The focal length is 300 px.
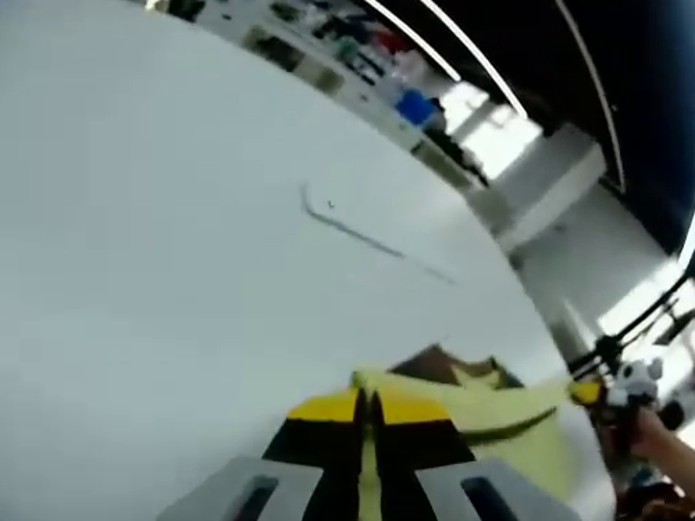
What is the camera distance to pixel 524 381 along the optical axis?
335 mm

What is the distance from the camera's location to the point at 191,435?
0.094m

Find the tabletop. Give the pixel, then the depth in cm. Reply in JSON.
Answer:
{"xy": [116, 217], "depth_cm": 13.1}

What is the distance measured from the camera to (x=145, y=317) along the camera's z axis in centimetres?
11.4

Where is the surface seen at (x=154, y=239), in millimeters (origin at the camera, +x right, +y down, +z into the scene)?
(-111, -12, 143)

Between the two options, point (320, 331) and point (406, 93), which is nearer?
point (320, 331)

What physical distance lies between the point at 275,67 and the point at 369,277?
0.687 meters

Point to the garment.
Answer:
(501,410)

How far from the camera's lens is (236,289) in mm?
162

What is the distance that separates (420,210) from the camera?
20.29 inches

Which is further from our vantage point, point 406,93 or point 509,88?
point 509,88

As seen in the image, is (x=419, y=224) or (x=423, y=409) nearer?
(x=423, y=409)

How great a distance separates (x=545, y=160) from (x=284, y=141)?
4521 millimetres

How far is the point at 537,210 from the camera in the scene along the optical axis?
138.00 inches

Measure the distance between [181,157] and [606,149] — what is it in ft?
16.210

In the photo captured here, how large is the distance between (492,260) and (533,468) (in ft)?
1.810

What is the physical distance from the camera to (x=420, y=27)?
15.170 ft

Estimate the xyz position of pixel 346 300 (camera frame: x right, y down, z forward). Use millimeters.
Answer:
(-1, 30, 220)

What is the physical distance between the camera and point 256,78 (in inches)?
18.38
